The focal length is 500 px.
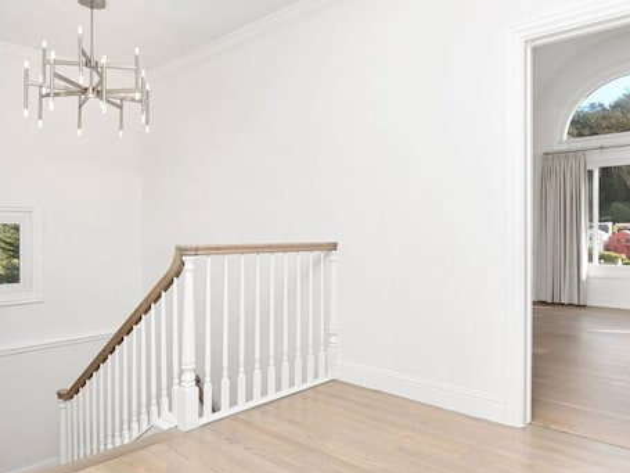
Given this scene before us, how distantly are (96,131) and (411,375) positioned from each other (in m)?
4.46

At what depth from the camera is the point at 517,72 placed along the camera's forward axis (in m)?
2.76

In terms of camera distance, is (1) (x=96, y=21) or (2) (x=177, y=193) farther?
(2) (x=177, y=193)

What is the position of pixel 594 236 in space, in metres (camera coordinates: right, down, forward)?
(4.10, 0.00, 7.08)

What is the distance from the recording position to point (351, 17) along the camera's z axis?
11.9 ft

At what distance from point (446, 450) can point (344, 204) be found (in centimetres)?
184

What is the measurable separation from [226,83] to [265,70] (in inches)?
23.7

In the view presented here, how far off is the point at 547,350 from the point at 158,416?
3.38 m

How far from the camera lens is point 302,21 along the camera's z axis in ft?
13.2

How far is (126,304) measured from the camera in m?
5.96

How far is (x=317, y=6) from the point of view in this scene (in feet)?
12.7

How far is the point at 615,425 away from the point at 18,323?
17.3ft

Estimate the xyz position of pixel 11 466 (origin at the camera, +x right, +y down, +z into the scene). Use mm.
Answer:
(-2930, 2228, 5051)

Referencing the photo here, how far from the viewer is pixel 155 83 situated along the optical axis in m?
5.78

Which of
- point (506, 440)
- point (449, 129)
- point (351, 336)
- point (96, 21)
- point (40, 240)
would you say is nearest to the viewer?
point (506, 440)

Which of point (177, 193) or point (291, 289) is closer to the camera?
point (291, 289)

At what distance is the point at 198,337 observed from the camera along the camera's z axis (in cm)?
518

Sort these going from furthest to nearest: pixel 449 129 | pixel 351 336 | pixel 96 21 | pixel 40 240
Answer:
pixel 40 240
pixel 96 21
pixel 351 336
pixel 449 129

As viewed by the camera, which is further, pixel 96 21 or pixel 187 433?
pixel 96 21

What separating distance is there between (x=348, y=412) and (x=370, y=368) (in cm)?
53

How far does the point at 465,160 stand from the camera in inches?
118

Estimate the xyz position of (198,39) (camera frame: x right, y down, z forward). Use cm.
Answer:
(-111, -189, 483)

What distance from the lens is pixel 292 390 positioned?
3.41m
